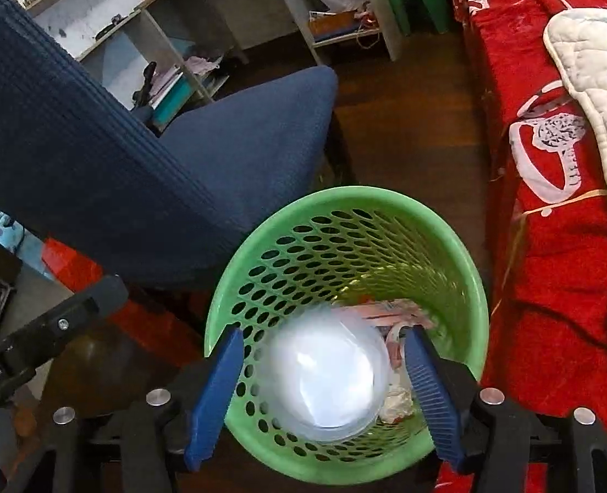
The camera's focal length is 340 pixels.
Depth check: which is nearer the camera, the basket at pixel (350, 194) or the blue chair at pixel (101, 147)? Use a full sentence.
Answer:
The nearer to the camera, of the basket at pixel (350, 194) and the blue chair at pixel (101, 147), is the blue chair.
Which has the larger distance to the camera, the spot at (191, 106) or the spot at (423, 316)? Use a full sentence.
Answer:
Ranking the spot at (191, 106) and the spot at (423, 316) by depth, the farther comes out as the spot at (191, 106).
Which sits closer to the camera, the spot at (513, 343) or the spot at (388, 326), in this frame? Use a full sentence.
Answer:
Measured from the camera, the closer of the spot at (513, 343) and the spot at (388, 326) is the spot at (513, 343).
How much greater is the camera distance to the spot at (181, 214) than to the spot at (156, 391)? No need to be exact. Use a full sentence.
Answer:
The front-to-back separation from the spot at (156, 391) back to the spot at (181, 214) is 232 mm.
Depth of the spot at (196, 460) from the viewer? No need to be exact. Use a full sentence.
Answer:
The camera sees the spot at (196, 460) at a depth of 64 mm.
